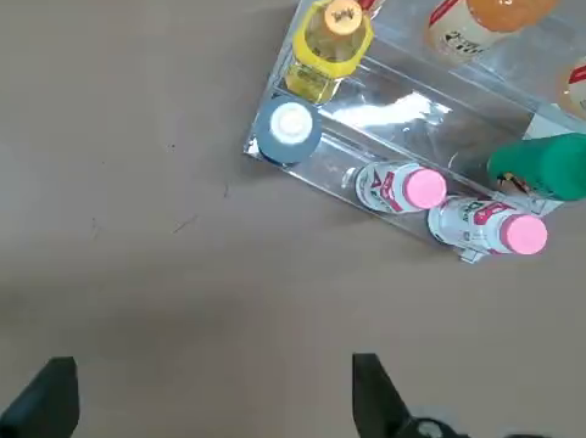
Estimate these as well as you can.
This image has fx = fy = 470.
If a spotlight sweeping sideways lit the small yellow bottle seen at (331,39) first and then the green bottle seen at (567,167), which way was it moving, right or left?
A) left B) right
B
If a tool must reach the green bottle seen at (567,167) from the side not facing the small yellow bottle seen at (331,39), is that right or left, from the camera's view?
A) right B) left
A
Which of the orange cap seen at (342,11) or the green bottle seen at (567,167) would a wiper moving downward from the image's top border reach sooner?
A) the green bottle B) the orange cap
B
